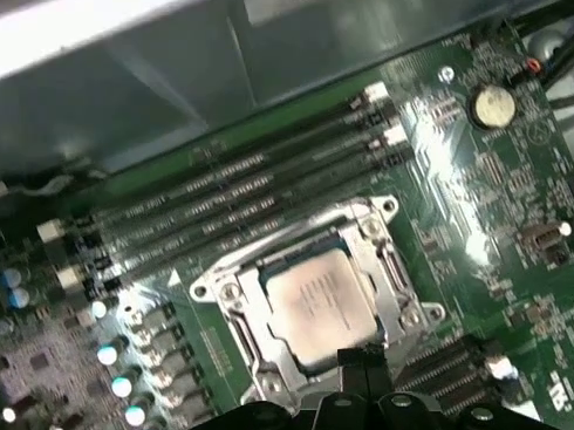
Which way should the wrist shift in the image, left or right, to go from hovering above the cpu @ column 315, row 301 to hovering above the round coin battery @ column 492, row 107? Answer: right
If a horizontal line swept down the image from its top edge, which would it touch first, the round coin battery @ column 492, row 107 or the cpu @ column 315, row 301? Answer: the round coin battery
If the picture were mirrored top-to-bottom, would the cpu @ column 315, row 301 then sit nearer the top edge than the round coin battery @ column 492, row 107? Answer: yes
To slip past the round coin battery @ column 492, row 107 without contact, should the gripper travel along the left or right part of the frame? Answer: left
